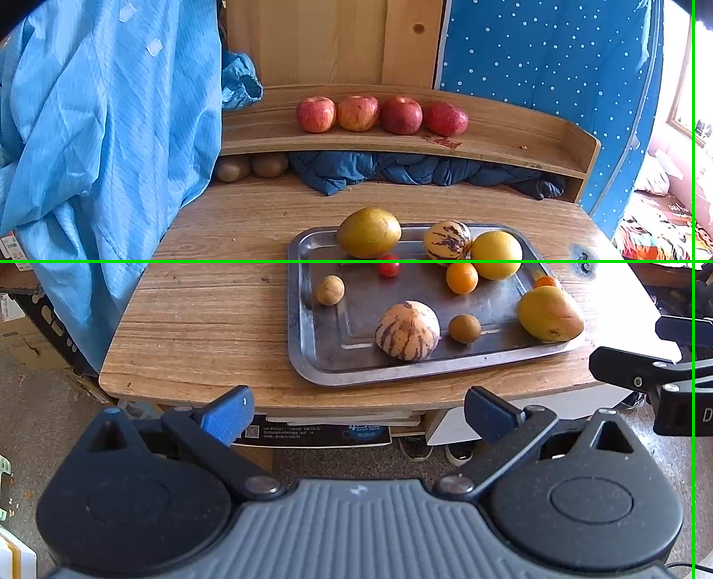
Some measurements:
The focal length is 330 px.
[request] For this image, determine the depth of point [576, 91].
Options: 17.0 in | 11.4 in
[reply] 17.0 in
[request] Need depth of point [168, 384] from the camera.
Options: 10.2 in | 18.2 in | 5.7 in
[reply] 10.2 in
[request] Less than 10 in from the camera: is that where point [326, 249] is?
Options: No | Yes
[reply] No
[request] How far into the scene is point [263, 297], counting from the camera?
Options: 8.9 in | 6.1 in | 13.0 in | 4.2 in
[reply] 13.0 in
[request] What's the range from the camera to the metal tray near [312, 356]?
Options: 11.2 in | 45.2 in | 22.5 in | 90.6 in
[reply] 11.2 in
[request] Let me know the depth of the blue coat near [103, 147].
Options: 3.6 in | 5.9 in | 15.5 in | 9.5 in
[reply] 9.5 in
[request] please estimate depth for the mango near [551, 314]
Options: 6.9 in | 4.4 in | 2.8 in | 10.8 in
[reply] 10.8 in
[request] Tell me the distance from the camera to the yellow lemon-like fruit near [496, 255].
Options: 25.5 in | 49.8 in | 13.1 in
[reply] 13.1 in
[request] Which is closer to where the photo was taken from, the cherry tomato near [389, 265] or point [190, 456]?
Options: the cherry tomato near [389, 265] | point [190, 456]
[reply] point [190, 456]
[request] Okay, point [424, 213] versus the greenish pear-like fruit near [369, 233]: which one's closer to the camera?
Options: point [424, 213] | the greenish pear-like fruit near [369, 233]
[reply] the greenish pear-like fruit near [369, 233]
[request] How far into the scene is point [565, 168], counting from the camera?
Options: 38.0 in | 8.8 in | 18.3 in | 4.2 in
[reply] 18.3 in
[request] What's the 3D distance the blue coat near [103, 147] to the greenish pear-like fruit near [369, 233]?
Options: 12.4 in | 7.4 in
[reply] 12.4 in
